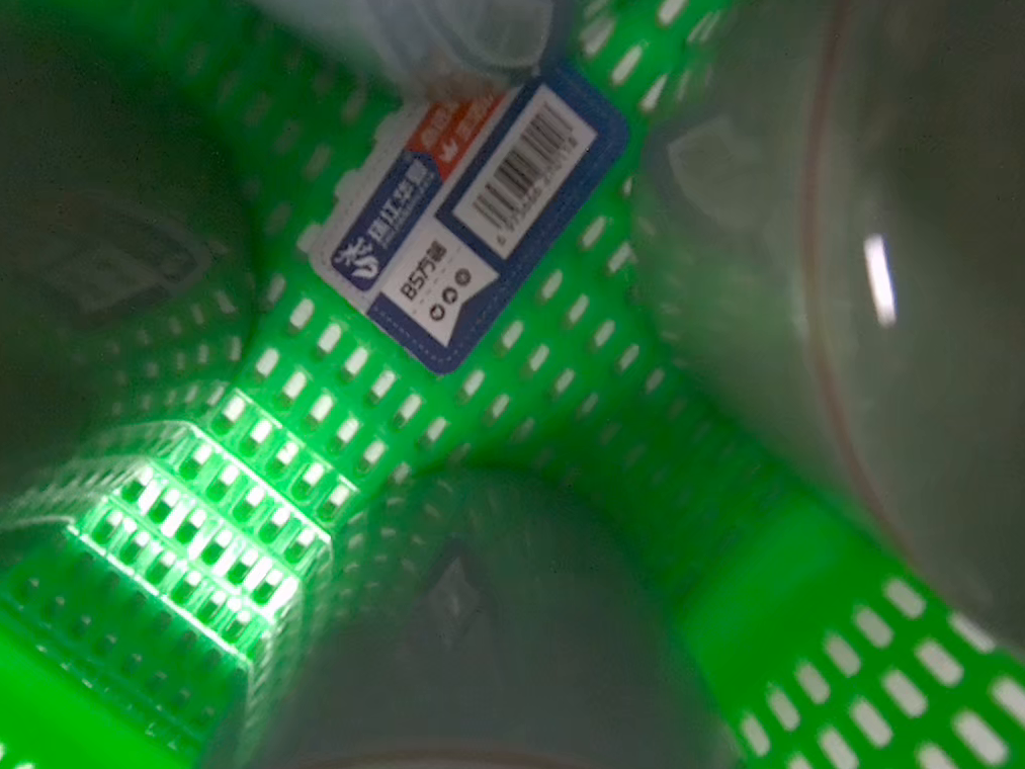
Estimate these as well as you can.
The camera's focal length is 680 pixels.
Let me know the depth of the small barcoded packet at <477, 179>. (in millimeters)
~123 mm
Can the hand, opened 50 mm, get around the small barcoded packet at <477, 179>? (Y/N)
Y
